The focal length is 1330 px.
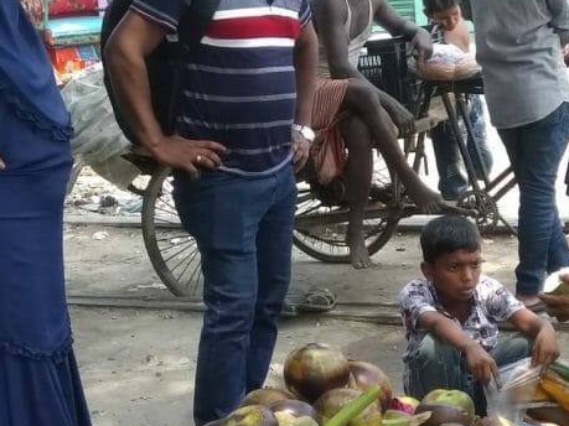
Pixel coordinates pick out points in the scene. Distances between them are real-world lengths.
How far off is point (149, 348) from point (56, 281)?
102 inches

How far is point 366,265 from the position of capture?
24.1 feet

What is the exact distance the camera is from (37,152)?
3.81m

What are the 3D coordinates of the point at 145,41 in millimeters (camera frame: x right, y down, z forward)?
(-429, -532, 4209)

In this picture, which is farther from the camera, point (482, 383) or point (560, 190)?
point (560, 190)

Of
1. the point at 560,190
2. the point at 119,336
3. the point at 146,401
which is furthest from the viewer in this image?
the point at 560,190

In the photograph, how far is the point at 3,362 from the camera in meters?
3.78

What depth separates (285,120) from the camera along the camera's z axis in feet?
14.6

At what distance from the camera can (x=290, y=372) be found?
3.69 m

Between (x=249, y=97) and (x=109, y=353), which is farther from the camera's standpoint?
(x=109, y=353)

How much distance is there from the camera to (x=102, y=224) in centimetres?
959

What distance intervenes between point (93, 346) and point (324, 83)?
172 centimetres

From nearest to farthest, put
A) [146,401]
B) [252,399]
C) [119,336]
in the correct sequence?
[252,399] < [146,401] < [119,336]

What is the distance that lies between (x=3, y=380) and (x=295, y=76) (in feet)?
5.19

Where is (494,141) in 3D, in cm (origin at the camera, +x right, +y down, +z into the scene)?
(185, -63, 1168)

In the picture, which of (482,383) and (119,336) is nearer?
(482,383)

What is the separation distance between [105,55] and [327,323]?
8.58 feet

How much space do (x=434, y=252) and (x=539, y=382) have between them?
556mm

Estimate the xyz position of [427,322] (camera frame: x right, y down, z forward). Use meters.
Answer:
(0.46, 0.35, 4.27)

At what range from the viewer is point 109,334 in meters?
6.78

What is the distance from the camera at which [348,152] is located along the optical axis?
6839 millimetres

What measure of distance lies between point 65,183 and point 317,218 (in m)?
3.35

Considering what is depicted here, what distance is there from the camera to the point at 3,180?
375cm
